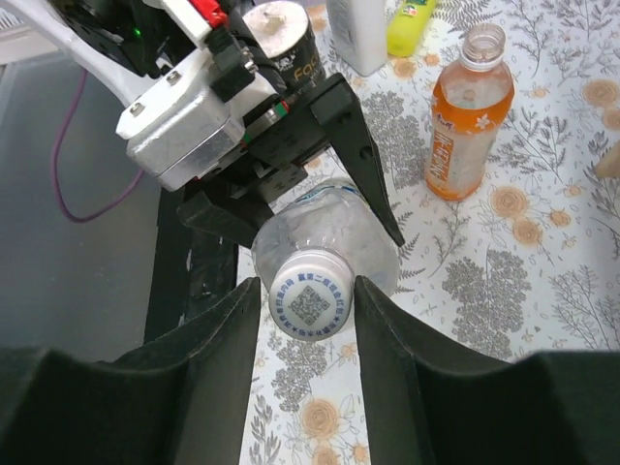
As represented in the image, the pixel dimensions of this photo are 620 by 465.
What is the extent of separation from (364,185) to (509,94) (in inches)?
6.43

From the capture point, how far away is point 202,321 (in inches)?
3.85

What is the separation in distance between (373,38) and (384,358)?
1.640 feet

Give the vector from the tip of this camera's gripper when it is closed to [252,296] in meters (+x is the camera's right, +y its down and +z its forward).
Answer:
(-0.018, 0.001, -0.021)

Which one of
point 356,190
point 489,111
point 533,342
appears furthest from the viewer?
point 533,342

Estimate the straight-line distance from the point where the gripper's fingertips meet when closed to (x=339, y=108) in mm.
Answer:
88

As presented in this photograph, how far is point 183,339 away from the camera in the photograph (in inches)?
3.35

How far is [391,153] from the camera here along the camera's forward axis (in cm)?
49.7

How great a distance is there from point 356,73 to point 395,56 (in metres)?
0.061

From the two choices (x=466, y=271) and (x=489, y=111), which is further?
(x=466, y=271)

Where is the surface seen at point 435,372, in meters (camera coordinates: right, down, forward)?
(0.018, 0.020, 0.056)

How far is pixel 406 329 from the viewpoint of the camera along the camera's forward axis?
9.1cm

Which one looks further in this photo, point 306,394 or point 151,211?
point 151,211

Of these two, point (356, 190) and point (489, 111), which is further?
point (489, 111)

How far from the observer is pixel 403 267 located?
44.5 cm

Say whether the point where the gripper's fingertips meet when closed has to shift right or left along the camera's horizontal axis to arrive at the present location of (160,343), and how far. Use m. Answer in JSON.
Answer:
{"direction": "left", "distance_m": 0.032}

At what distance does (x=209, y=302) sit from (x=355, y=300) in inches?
15.09

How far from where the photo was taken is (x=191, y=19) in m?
0.131

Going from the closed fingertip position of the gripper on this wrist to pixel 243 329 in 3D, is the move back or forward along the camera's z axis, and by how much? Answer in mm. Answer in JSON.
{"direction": "back", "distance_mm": 38}

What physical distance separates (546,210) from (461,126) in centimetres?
19.4

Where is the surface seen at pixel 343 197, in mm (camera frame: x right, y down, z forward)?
(16, -20, 190)

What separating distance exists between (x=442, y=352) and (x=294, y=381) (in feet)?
1.262

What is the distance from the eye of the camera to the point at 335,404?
413mm

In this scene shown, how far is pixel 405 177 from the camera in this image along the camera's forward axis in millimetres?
481

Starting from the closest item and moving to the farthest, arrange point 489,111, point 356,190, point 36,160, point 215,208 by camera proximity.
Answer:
1. point 215,208
2. point 356,190
3. point 489,111
4. point 36,160

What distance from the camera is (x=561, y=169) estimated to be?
43.9 cm

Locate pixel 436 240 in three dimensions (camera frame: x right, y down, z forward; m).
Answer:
(0.148, 0.005, 0.446)
